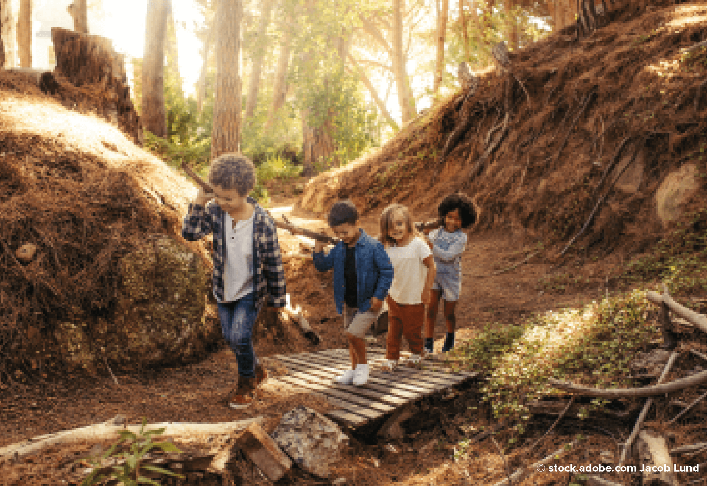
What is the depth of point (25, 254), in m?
4.609
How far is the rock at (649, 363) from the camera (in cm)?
398.2
